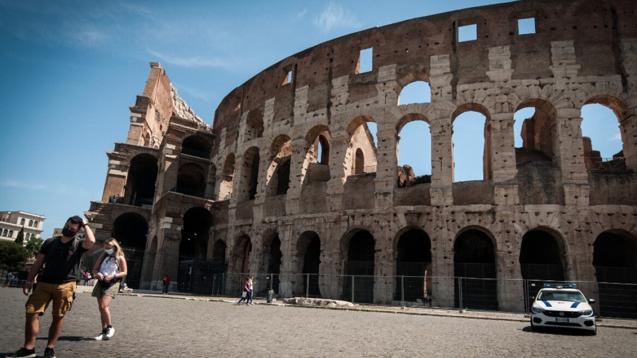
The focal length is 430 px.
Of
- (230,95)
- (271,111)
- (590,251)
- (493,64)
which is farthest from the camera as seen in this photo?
(230,95)

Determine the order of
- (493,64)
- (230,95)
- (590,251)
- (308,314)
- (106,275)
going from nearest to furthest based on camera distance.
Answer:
(106,275) < (308,314) < (590,251) < (493,64) < (230,95)

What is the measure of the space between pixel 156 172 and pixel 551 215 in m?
29.4

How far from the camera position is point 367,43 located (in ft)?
67.9

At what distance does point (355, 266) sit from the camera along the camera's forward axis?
1922 centimetres

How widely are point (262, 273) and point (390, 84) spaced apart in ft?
35.5

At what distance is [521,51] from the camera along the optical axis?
17.7 metres

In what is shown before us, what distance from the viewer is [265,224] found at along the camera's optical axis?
21234 millimetres

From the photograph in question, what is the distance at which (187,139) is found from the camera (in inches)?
1168

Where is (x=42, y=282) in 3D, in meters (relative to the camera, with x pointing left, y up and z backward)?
(2.99, -1.13, -4.66)

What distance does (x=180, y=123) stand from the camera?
28422 millimetres

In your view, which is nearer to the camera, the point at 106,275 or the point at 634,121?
the point at 106,275

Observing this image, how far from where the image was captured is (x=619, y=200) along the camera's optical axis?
50.9 feet

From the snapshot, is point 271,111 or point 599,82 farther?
point 271,111

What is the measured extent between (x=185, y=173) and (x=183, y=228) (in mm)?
5431

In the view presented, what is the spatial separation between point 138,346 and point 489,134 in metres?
16.6

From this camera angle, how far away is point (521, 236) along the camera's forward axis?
51.6 ft

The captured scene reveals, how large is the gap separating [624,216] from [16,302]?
18879 mm

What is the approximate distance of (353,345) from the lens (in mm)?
6070

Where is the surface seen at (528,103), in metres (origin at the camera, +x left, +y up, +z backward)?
(-8.56, 3.08, -17.53)

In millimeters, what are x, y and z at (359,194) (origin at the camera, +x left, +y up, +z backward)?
(-1755, -672, -18562)

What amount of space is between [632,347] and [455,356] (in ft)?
12.6
